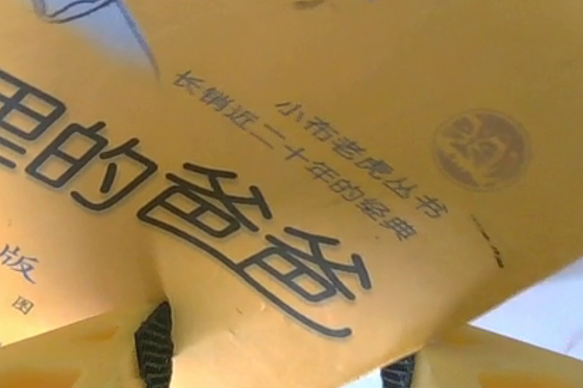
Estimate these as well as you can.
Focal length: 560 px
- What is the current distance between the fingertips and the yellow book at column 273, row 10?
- 6cm
